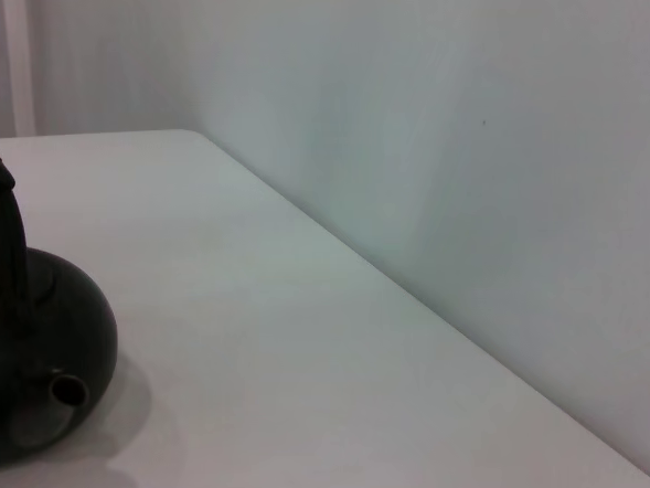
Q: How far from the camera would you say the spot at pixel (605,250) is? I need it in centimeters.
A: 40 cm
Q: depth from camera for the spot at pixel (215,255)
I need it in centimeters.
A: 57 cm
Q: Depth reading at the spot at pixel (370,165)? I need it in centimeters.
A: 57 cm
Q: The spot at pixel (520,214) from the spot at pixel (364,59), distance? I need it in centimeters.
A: 19 cm
